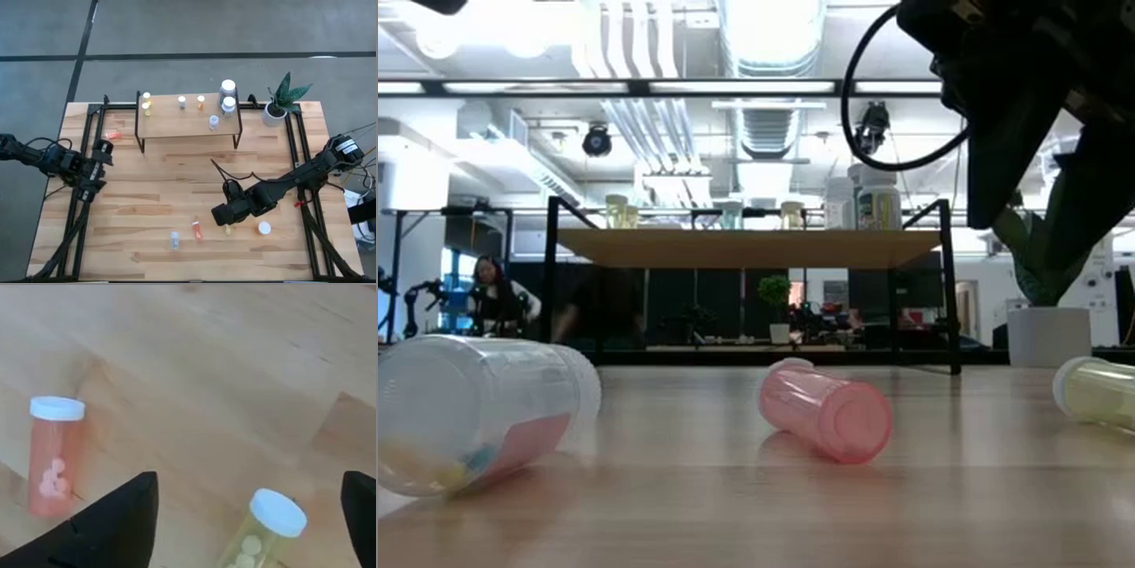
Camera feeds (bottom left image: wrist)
**Question:** How close are the fingertips to the yellow bottle near (252, 540), distance-wise?
a. 7.0 inches
b. 14.3 inches
c. 3.5 inches
d. 29.0 inches
**Answer:** c.

**Question:** How far away is the orange bottle near (53, 461) from the hand's fingertips?
a. 9.9 inches
b. 5.6 inches
c. 17.7 inches
**Answer:** b.

